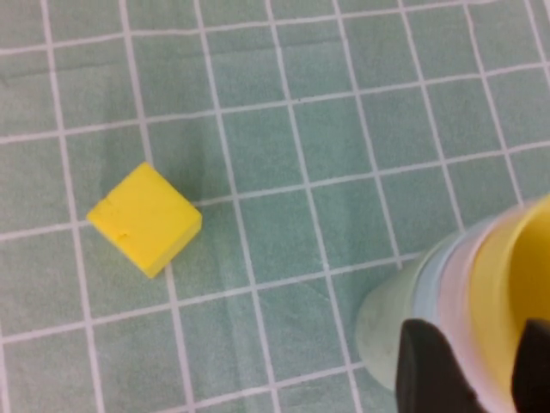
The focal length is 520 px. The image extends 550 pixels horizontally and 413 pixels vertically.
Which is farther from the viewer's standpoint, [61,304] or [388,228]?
[388,228]

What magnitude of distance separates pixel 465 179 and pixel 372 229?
0.220 ft

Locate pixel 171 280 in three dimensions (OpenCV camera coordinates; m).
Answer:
(-0.051, 0.035, 0.272)

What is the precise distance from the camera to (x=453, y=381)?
0.086 meters

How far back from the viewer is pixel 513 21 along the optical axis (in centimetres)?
34.1

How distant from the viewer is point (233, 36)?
308 mm

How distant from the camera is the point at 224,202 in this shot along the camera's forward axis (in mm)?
286

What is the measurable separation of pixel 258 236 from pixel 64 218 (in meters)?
0.102

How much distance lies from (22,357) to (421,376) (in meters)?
0.223

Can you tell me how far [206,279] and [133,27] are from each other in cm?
15.0

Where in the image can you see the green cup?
[402,316]

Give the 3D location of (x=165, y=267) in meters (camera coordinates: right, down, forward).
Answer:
(-0.054, 0.028, 0.273)

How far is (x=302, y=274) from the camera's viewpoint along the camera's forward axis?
11.20 inches

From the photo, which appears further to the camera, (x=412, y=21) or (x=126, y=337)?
(x=412, y=21)

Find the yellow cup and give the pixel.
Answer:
(516,285)

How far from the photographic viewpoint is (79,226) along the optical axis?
0.271 m

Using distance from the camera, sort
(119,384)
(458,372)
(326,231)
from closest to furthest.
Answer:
(458,372)
(119,384)
(326,231)

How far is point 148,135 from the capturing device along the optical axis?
28.7 centimetres

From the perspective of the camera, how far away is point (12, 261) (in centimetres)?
26.1
